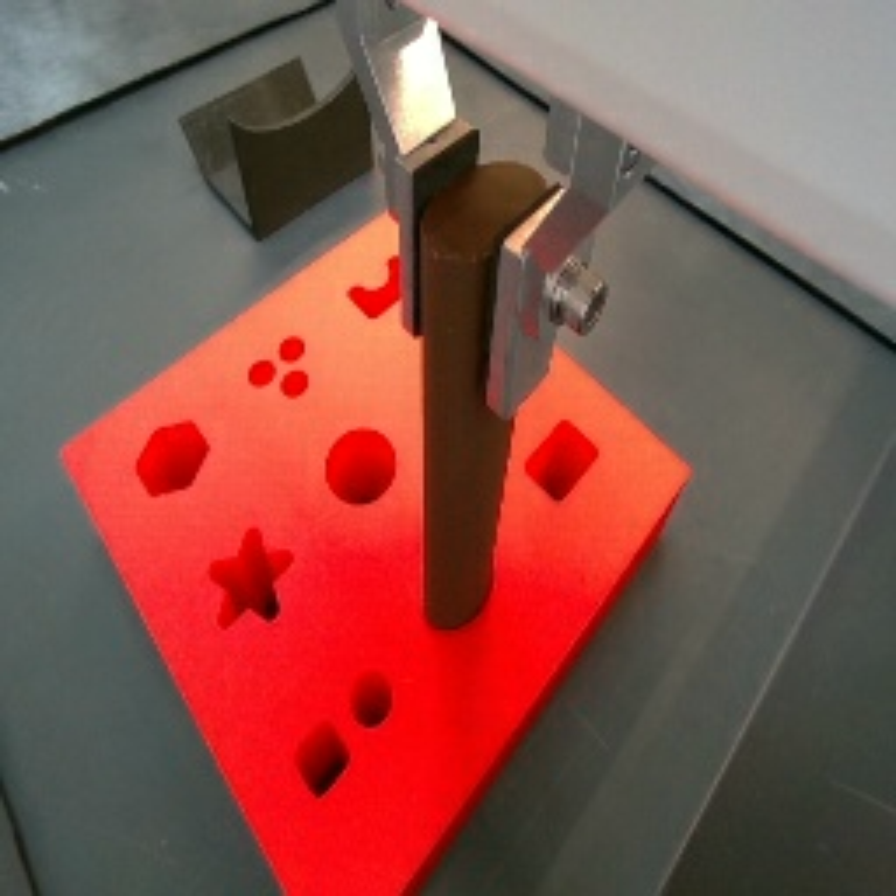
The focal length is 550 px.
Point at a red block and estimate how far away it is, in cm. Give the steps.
Position in the image: (271, 561)
Edge pixels: (225, 327), (523, 729)
Size in the image = sqrt((523 - 225)**2 + (729 - 327)**2) = 500 px
Actual size ~ 22.6 cm
Depth = focal length * actual size / size in the image = 550 * 22.6 / 500 = 24.9 cm
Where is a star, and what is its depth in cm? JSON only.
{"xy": [246, 579], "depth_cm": 25.8}
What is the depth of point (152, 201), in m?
0.45
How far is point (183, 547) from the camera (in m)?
0.25
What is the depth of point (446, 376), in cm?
13.8
